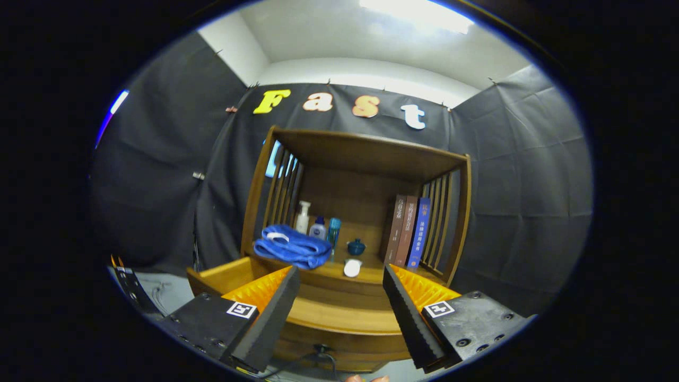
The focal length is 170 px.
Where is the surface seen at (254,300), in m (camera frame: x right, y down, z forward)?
(-0.055, 0.071, 0.078)

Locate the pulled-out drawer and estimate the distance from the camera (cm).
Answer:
(329, 318), 30.7 cm

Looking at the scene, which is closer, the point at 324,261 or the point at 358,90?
the point at 324,261

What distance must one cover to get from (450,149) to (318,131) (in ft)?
3.785

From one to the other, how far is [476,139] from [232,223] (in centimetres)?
182.7

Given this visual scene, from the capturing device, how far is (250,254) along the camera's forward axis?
1.236 ft

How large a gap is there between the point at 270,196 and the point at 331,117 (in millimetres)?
959

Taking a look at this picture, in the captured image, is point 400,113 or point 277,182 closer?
point 277,182

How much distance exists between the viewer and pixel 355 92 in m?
1.215

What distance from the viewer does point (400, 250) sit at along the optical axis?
1.730 ft

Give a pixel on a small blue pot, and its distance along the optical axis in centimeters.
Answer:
(356,246), 58.9 centimeters

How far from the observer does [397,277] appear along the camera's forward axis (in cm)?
11.5

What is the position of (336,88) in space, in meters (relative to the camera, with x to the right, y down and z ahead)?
(-0.065, -1.087, 1.225)

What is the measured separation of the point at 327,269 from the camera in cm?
41.4

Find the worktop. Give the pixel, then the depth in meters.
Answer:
(366,273), 0.421 meters

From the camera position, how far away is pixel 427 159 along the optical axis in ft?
1.426

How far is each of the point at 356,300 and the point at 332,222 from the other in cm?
30.5

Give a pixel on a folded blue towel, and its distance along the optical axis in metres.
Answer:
(290,246), 0.405 metres

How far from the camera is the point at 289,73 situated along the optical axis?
1301mm

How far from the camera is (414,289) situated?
0.308 feet

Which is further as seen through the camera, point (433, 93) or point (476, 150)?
point (433, 93)
